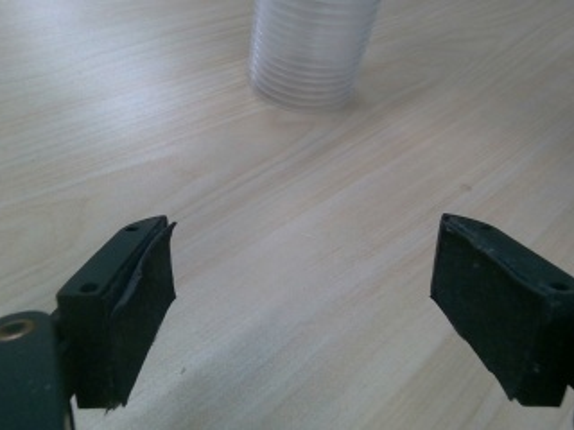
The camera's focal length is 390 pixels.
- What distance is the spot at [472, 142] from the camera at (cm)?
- 24.9 centimeters
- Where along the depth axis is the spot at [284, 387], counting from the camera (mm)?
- 139 millimeters
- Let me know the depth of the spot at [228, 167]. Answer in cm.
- 20.4 centimeters
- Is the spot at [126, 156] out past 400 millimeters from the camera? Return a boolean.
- false
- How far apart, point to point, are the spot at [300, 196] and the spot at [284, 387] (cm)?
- 9.3 centimeters
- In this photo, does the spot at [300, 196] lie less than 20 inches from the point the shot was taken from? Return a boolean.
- true
